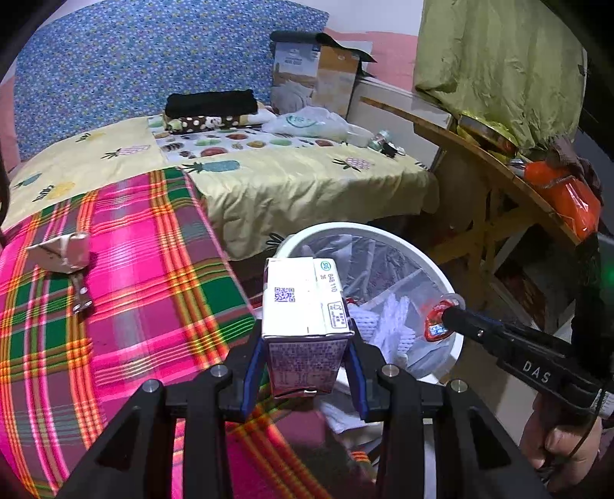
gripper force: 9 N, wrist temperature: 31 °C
Q: Find which of the point at (315, 426) and the pink plaid blanket seen at (134, 269) lies farther from the camera.
A: The pink plaid blanket seen at (134, 269).
Q: Measured from the camera, is the trash bin seen at (459, 346) farther than the point at (320, 411)? Return a boolean.
A: True
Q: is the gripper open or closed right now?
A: partly closed, gripping a box
Q: camera to the point at (201, 88) distance pls
No need to be exact.
A: About 94 centimeters.
Q: Where along the depth axis is the spot seen at (480, 154), counting from the camera? No need to be exact.
A: About 29 centimeters.
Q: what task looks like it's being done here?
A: throwing a small box in the trash
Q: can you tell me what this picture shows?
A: a black gripper holds a small white box over a round white bin lined with a plastic bag, next to a pink plaid cloth, with a bed covered in a pale yellow patterned sheet behind.
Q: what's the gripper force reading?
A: 9 N
